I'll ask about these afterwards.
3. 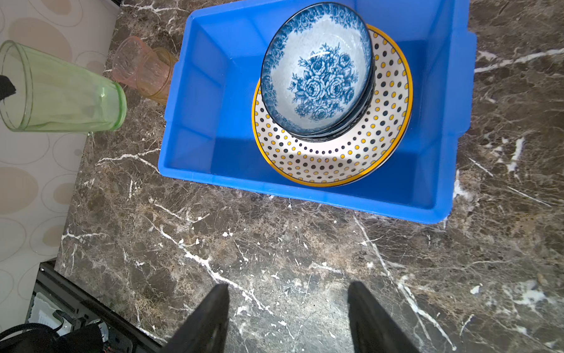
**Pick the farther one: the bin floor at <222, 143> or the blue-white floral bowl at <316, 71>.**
the bin floor

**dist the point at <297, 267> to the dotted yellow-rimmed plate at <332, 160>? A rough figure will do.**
~6 inches

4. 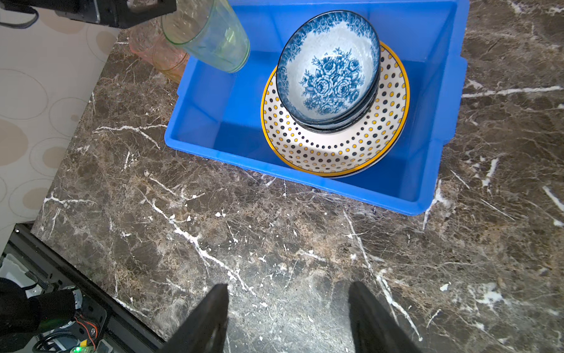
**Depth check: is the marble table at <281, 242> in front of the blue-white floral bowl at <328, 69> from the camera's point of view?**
no

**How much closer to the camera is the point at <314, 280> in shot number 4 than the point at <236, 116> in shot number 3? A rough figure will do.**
3 inches

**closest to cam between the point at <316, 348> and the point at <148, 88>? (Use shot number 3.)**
the point at <316, 348>

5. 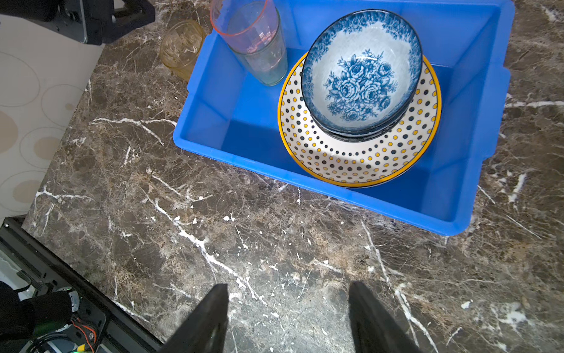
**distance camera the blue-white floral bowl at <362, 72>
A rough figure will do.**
~10 inches

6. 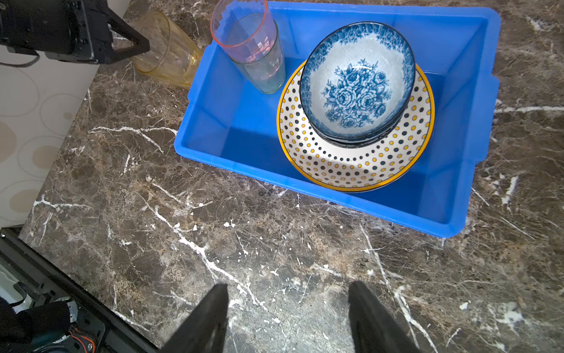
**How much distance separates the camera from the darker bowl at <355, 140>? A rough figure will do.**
~9 inches

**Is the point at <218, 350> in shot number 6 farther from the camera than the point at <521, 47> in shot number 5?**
no

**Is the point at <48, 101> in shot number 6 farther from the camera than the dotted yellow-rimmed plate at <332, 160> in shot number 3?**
yes

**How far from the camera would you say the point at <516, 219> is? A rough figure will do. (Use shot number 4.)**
~10 inches

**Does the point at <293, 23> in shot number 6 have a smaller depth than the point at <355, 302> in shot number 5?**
no

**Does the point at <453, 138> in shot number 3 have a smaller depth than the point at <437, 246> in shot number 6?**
yes

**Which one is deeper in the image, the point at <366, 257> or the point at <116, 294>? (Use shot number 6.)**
the point at <116, 294>

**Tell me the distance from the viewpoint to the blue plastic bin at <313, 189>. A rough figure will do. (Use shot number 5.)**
~9 inches

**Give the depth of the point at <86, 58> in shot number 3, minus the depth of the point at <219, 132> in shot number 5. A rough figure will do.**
9 inches

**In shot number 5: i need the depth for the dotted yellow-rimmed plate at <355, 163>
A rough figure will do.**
~11 inches

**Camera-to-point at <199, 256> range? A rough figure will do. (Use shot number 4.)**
~15 inches

